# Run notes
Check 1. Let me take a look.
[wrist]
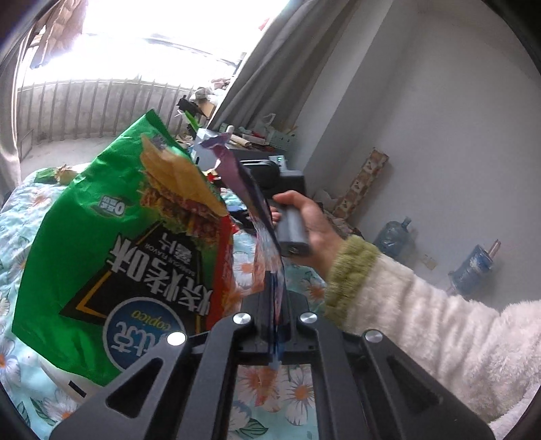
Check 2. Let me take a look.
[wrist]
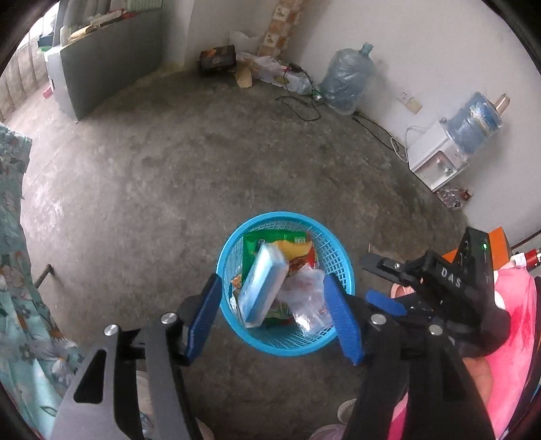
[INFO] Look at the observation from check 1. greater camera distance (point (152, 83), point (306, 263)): point (152, 83)
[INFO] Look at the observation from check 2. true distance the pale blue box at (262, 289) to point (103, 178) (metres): 0.62
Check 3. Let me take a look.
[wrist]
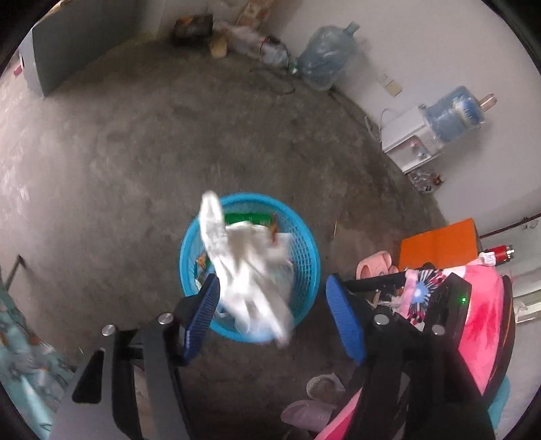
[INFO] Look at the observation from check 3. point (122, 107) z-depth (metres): 0.48
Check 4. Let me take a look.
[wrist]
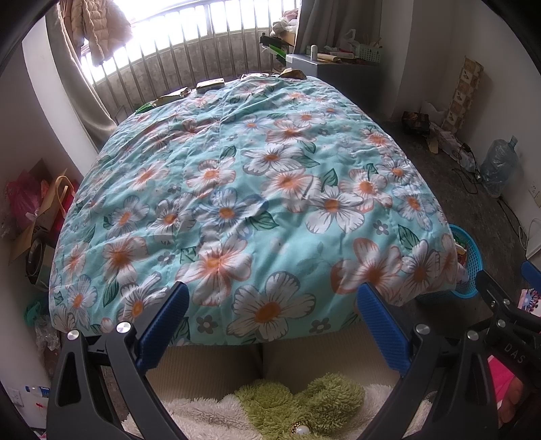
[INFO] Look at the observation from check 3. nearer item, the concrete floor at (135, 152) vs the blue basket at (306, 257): blue basket
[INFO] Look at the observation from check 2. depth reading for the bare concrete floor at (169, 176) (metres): 0.58
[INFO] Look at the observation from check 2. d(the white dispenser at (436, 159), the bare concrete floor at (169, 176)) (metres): 1.38
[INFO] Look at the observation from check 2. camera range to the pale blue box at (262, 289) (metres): 0.31
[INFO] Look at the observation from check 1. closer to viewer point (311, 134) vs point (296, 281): point (296, 281)
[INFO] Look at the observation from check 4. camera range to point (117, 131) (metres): 0.38
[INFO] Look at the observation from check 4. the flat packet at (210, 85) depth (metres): 0.43
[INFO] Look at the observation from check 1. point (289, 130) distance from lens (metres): 1.42
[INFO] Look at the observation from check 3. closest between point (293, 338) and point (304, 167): point (293, 338)
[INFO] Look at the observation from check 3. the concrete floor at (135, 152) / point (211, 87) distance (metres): 0.41
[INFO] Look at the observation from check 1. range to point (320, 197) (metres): 1.80
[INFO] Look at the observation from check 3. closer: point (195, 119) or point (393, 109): point (195, 119)
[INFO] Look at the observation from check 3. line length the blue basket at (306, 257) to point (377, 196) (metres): 0.73
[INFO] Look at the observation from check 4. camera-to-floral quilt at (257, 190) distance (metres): 0.22
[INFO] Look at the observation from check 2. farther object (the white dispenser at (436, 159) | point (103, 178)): white dispenser at (436, 159)
